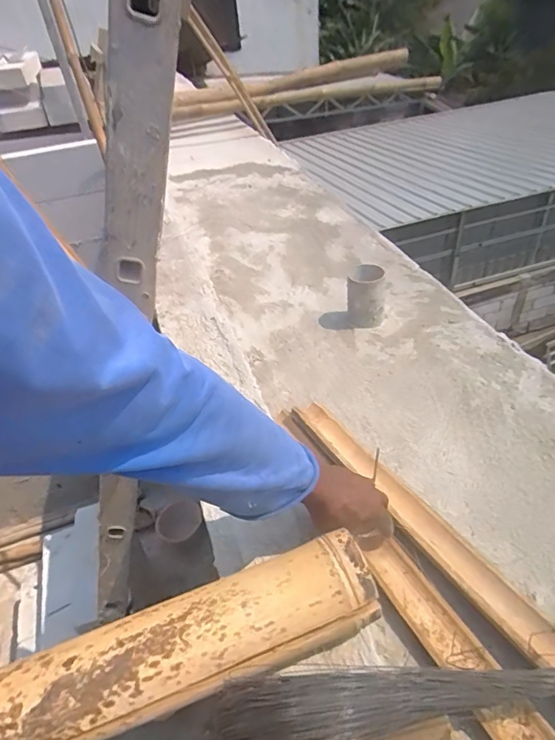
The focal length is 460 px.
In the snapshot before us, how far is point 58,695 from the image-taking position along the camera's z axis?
0.379 m

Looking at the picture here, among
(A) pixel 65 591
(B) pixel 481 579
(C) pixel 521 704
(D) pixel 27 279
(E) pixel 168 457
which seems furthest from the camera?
(A) pixel 65 591

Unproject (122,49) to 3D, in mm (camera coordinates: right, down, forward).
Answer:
(-144, -299, 433)

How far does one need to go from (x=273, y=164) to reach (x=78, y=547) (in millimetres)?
1889

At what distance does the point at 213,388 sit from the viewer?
337mm

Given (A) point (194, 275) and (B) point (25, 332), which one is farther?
(A) point (194, 275)

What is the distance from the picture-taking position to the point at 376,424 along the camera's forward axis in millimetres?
744

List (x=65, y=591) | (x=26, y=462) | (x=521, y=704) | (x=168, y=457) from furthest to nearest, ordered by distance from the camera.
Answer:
(x=65, y=591) → (x=521, y=704) → (x=168, y=457) → (x=26, y=462)

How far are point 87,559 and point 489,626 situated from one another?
208.6 cm

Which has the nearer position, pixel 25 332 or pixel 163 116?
pixel 25 332

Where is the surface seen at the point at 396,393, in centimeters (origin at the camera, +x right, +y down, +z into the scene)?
(20.3, 4.0, 79.2)

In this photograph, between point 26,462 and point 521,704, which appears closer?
point 26,462

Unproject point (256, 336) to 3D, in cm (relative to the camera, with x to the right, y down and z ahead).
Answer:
(-4.3, -7.0, 95.3)

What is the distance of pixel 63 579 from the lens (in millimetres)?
2081

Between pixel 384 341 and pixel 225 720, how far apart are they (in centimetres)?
69.1

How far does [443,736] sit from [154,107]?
59.5 cm

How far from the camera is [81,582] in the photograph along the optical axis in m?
2.086

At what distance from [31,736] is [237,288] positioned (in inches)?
35.27

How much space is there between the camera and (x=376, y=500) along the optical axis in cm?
53.0

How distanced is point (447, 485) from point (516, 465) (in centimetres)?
11.2

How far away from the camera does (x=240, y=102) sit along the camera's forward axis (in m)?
2.023

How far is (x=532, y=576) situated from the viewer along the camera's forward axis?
0.548 meters

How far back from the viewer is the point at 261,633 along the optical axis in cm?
40.5
